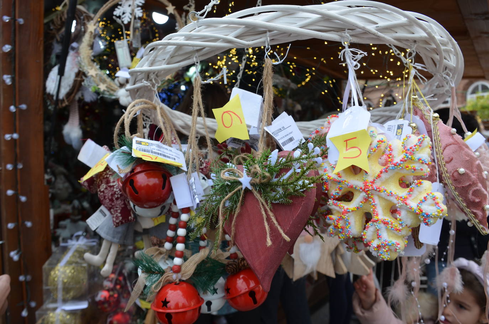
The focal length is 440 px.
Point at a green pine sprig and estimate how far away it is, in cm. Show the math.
Position in the image: (265, 189)
Endpoints: (193, 217), (325, 152)
Apparent size = √((325 − 193)² + (217 − 152)²) = 147 px
Actual size ≈ 19.2 cm
Depth = focal length × actual size ÷ apparent size = 440 × 19.2 ÷ 147 = 57.5 cm
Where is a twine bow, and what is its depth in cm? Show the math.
Position in the image: (262, 203)
Endpoints: (236, 156), (267, 245)
Apparent size = √((267 − 236)² + (245 − 156)²) = 94 px
Actual size ≈ 12.1 cm
Depth = focal length × actual size ÷ apparent size = 440 × 12.1 ÷ 94 = 56.6 cm
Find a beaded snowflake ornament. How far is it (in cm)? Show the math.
Position in the image: (383, 196)
Endpoints: (346, 243), (428, 137)
Apparent size = √((428 − 346)² + (243 − 137)²) = 134 px
Actual size ≈ 17.2 cm
Depth = focal length × actual size ÷ apparent size = 440 × 17.2 ÷ 134 = 56.5 cm
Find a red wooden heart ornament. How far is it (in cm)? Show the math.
Position in the image: (257, 232)
Endpoints: (248, 262), (314, 170)
Apparent size = √((314 − 248)² + (262 − 170)²) = 113 px
Actual size ≈ 14.5 cm
Depth = focal length × actual size ÷ apparent size = 440 × 14.5 ÷ 113 = 56.5 cm
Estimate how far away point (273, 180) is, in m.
0.562
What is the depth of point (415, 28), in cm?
58.2
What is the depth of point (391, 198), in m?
0.557
